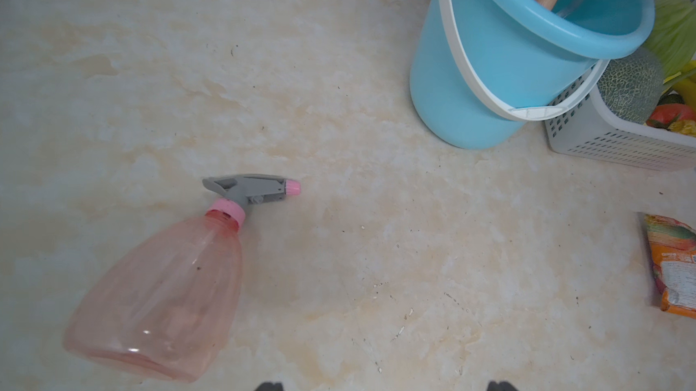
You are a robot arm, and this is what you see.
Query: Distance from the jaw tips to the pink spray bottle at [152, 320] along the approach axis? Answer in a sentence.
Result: Along where the gripper points, the separation between its tips and the pink spray bottle at [152, 320] is 6.8 cm.
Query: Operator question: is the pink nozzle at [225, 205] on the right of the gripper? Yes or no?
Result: no
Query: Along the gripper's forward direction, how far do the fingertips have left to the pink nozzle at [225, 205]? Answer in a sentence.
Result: The approach-axis offset between the TCP and the pink nozzle at [225, 205] is 16.9 cm.
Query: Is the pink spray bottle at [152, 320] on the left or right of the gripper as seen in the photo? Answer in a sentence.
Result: Measured against the claw, the pink spray bottle at [152, 320] lies left.
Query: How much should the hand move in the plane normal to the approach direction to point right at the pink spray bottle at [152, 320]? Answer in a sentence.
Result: In the gripper's own frame, pointing the fingers straight at the pink spray bottle at [152, 320] calls for a shift of 14.1 cm left and 3.4 cm down.
